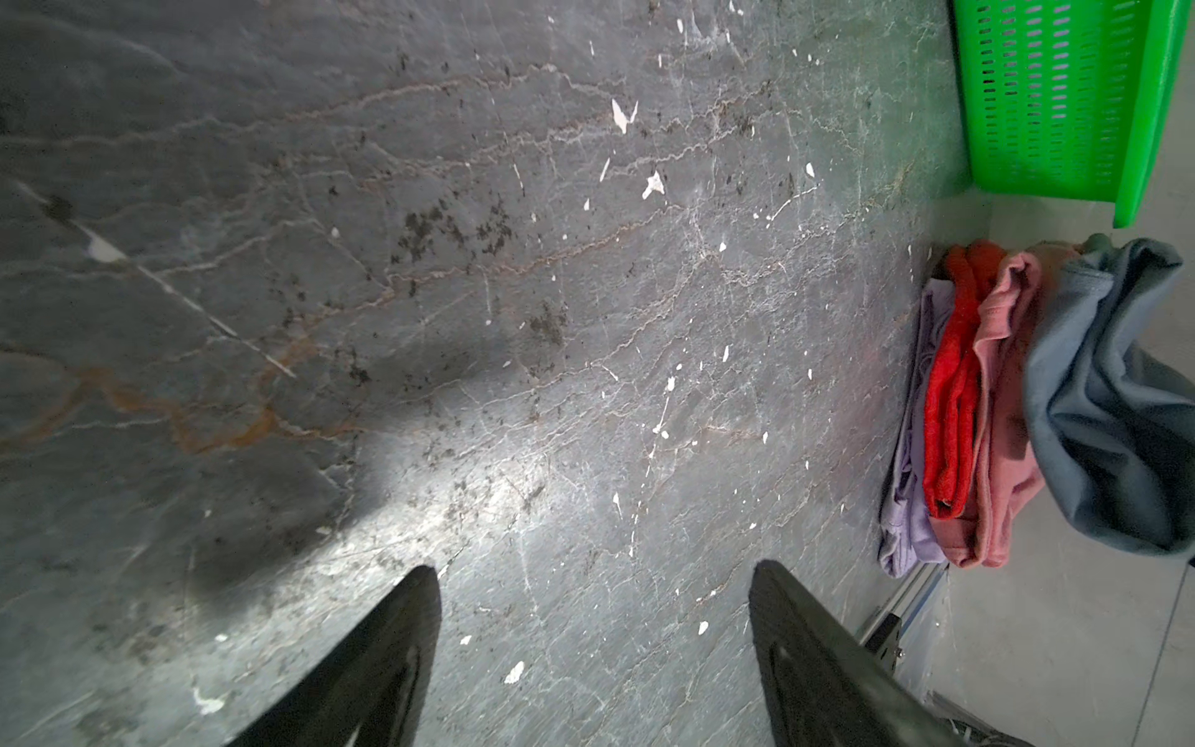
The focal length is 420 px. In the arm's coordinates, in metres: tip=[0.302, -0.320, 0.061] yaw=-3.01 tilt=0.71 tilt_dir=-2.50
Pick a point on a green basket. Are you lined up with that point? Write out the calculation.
Green basket: pixel (1068, 68)
Going straight down, the gripper lands at: (500, 511)
Error right in the image: about 0.366 m
Error up in the image: about 0.197 m
Image right, in the arm's axes = (cos(yaw), sin(yaw)) = (cos(-3.01), sin(-3.01)) = (-0.991, -0.131)
Image up, in the arm's axes = (-sin(yaw), cos(yaw)) = (0.131, -0.991)
Move = error right * image right + error up * image up = 0.366 * (-0.991, -0.131) + 0.197 * (0.131, -0.991) = (-0.337, -0.243) m
Goal = tip + move = (0.302, -0.320) + (-0.337, -0.243) = (-0.035, -0.563) m
Length of the move = sqrt((-0.337)^2 + (-0.243)^2) = 0.415 m
Lined up (within 0.02 m)? 0.415 >= 0.02, so no
